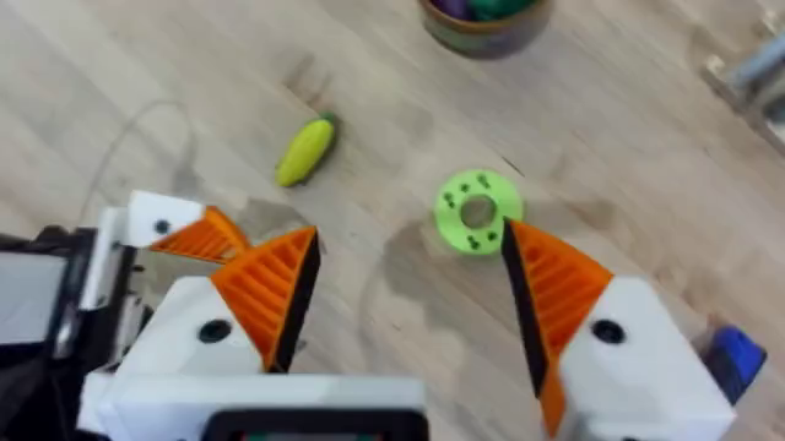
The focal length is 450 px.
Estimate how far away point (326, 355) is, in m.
0.492
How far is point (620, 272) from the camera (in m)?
0.459
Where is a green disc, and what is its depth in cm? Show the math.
Position in the image: (478, 190)
Edge pixels: (450, 244), (502, 176)
Size in the image = √((502 − 450)² + (244 − 176)²) = 86 px
True size ≈ 8.7 cm
Depth = focal length × true size / size in the image = 450 × 8.7 / 86 = 45.5 cm
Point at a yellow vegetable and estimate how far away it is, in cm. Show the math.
Position in the image: (312, 142)
Edge pixels: (281, 185), (330, 115)
Size in the image = √((330 − 281)² + (185 − 115)²) = 85 px
True size ≈ 9.2 cm
Depth = focal length × true size / size in the image = 450 × 9.2 / 85 = 48.7 cm
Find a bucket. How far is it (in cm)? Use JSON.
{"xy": [494, 38], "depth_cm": 42.8}
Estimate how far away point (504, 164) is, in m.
0.473
